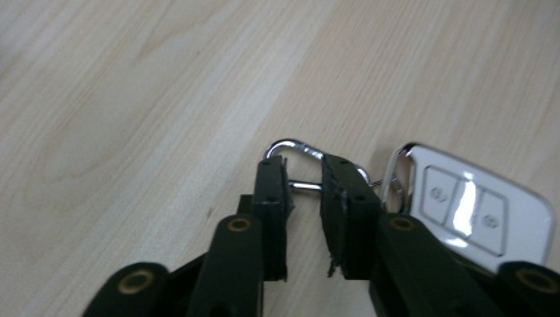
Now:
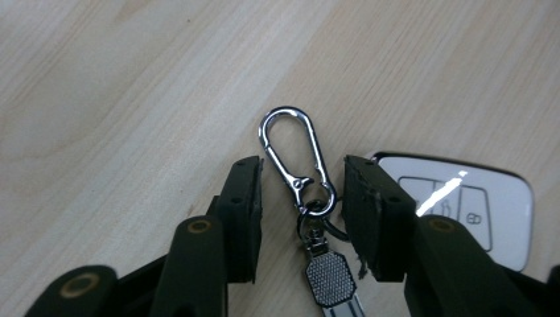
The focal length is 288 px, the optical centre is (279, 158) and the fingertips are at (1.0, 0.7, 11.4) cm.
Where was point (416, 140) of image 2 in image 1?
[407, 133]
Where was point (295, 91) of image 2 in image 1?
[293, 102]
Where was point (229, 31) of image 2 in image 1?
[232, 57]
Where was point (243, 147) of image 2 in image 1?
[252, 153]
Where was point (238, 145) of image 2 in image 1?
[248, 152]
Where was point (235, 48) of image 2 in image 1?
[239, 70]
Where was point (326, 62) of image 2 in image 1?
[318, 75]
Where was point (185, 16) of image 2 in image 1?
[195, 49]
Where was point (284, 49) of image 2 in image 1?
[281, 67]
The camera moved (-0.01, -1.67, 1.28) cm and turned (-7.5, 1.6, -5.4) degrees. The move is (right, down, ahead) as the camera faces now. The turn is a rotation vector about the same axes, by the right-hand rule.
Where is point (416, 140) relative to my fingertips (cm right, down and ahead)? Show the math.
In image 1: (407, 133)
Lens distortion: small
Without the rotation = (407, 133) rotated by (7.5, -1.6, 5.4) degrees = (403, 107)
Disparity in y = 107 − 140 = -33 px
Pixels from centre = 107 − 158 = -51 px
Depth = (focal length × move down − pixels from centre × move ahead) / disparity = (288 × (-1.67) − (-51) × 1.28) / (-33) = (-480.96 − (-65.28)) / (-33) = -415.68 / (-33) = 12.6 cm
Right of the camera = (x − centre x) × depth / focal length = (416 − 279) × 12.6 / 288 = 6.0 cm
Down from the camera = (y − centre y) × depth / focal length = (140 − 158) × 12.6 / 288 = -0.8 cm
From the fingertips = (right, down, depth) − fingertips = (6.0, -0.8, 12.6) − (1.0, 0.7, 11.4) = (5.0, -1.5, 1.2) cm
Between the fingers? no
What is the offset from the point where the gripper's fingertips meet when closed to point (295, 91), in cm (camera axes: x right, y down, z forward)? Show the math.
In image 1: (293, 102)
Lens distortion: small
Without the rotation = (293, 102) rotated by (7.5, -1.6, 5.4) degrees = (292, 63)
Disparity in y = 63 − 91 = -28 px
Pixels from centre = 63 − 158 = -95 px
Depth = (focal length × move down − pixels from centre × move ahead) / disparity = (288 × (-1.67) − (-95) × 1.28) / (-28) = (-480.96 − (-121.6)) / (-28) = -359.36 / (-28) = 12.8 cm
Right of the camera = (x − centre x) × depth / focal length = (295 − 279) × 12.8 / 288 = 0.7 cm
Down from the camera = (y − centre y) × depth / focal length = (91 − 158) × 12.8 / 288 = -3.0 cm
From the fingertips = (right, down, depth) − fingertips = (0.7, -3.0, 12.8) − (1.0, 0.7, 11.4) = (-0.3, -3.7, 1.4) cm
Between the fingers? no
